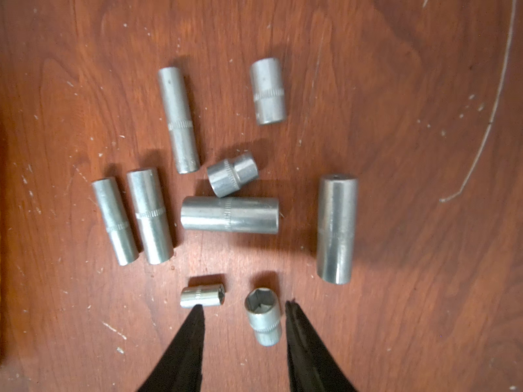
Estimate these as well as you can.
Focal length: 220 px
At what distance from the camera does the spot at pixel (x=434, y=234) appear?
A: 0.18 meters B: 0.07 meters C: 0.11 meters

C

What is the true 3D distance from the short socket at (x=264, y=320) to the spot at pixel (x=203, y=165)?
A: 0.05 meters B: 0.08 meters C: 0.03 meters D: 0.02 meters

B

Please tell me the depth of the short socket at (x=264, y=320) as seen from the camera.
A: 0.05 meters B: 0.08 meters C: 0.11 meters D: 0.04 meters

C

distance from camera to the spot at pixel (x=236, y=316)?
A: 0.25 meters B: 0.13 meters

B

